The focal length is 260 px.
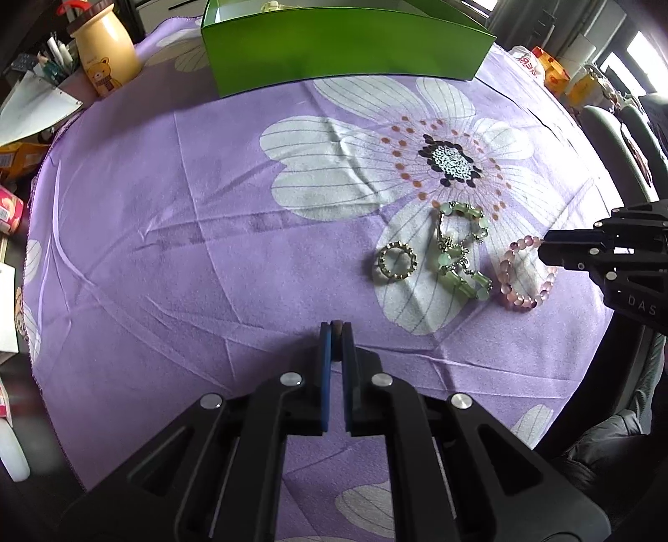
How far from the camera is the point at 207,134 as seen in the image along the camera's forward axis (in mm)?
155

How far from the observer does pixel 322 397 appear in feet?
0.229

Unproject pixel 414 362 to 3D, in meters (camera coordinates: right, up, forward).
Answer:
(0.044, -0.054, 0.129)

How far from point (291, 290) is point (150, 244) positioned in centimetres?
9.6

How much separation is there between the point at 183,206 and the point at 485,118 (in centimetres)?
27.5

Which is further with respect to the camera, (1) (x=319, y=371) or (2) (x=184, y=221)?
(2) (x=184, y=221)

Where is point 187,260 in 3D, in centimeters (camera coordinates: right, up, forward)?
(-8.4, 0.2, 13.0)

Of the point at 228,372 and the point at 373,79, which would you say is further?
the point at 373,79

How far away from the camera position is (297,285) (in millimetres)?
134

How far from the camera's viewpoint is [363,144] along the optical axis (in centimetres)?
16.4

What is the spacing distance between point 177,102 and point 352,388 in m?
0.252

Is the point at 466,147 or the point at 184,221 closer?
the point at 184,221

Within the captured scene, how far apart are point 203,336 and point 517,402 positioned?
204 mm

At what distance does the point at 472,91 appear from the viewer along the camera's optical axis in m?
0.207

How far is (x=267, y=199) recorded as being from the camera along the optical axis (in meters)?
0.145

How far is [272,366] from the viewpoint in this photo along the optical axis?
0.121 m

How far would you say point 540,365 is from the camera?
0.437 feet

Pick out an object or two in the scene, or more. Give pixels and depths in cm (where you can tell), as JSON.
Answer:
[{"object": "beaded ring", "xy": [396, 263]}, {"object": "green box", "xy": [342, 46], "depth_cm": 15.3}]
